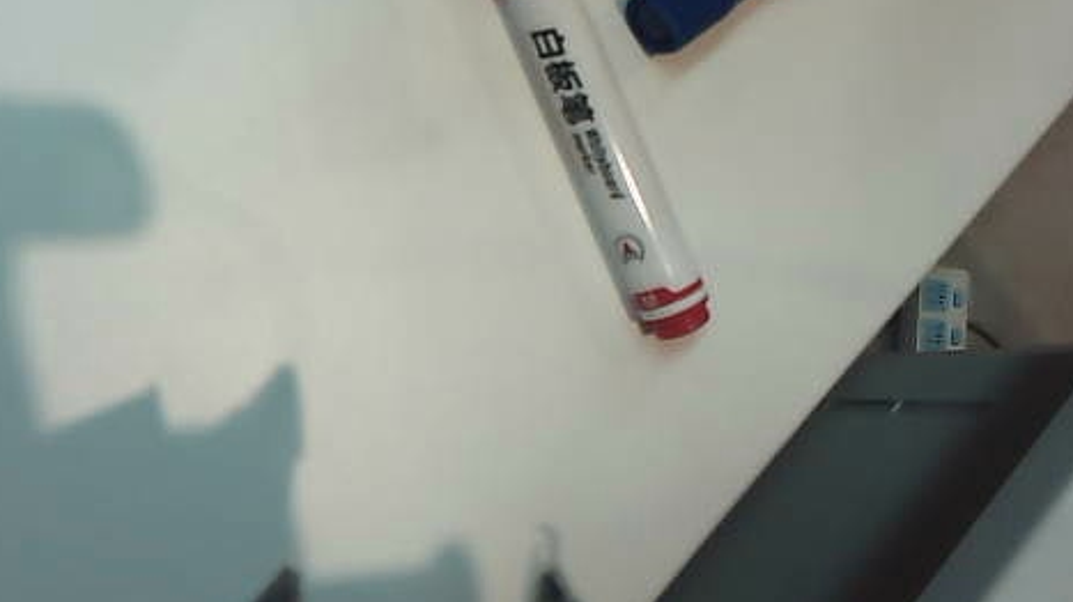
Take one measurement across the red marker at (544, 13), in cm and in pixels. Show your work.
Physical span ≈ 1.5 cm
Edges: (509, 27), (577, 0)
Apparent span = √((577 - 509)² + (27 - 0)²) = 73 px
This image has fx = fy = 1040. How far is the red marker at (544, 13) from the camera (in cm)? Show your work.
Distance = focal length · physical span / apparent span = 1040 · 1.5 / 73 = 21.4 cm
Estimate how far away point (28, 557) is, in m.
0.18
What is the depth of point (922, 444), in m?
0.52
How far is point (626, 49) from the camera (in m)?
0.23
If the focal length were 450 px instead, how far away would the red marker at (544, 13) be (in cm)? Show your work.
Distance = focal length · physical span / apparent span = 450 · 1.5 / 73 = 9.2 cm
